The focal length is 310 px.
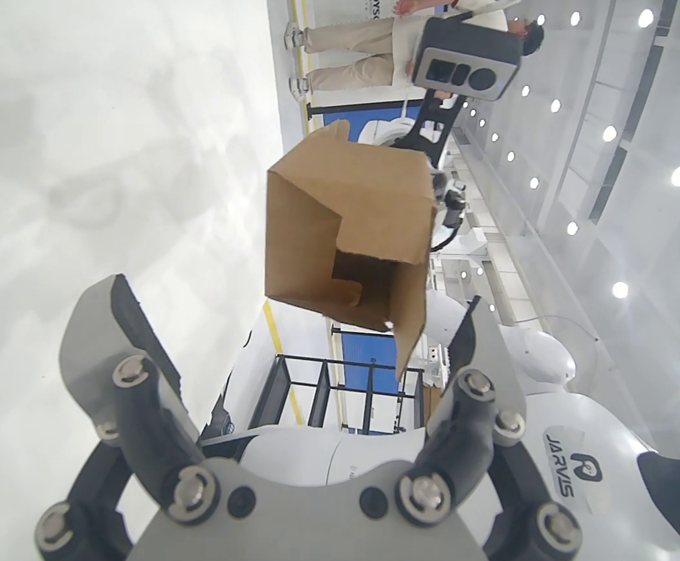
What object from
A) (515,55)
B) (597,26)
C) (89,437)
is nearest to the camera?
(515,55)

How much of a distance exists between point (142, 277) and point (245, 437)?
52.5cm

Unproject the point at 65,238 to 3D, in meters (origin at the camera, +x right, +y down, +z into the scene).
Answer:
(-0.196, -0.030, 0.200)

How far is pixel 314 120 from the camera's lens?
2921 millimetres

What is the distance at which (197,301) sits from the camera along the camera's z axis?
0.379 meters

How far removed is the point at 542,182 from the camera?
4.951 metres

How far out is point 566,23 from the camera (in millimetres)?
4104

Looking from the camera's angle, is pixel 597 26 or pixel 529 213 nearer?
pixel 597 26

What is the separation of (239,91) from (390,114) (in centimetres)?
265.4

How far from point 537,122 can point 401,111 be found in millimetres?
3557

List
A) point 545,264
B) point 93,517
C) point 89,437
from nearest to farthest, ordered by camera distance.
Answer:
1. point 93,517
2. point 89,437
3. point 545,264

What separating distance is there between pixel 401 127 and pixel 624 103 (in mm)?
4844

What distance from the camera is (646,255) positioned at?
3493 millimetres

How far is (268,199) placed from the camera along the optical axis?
153 mm

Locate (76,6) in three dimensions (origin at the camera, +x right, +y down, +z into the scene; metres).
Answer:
(-0.184, -0.194, 0.186)

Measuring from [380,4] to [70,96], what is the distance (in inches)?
113.88

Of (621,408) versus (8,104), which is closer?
(8,104)

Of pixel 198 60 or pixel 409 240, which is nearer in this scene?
pixel 409 240

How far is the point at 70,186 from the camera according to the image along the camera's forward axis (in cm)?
20.0

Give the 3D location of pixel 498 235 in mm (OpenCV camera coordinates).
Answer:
(2913, -833, 5920)

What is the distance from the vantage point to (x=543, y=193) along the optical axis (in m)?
4.983

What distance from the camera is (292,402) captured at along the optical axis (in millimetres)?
2670

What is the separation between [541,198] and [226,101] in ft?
18.958
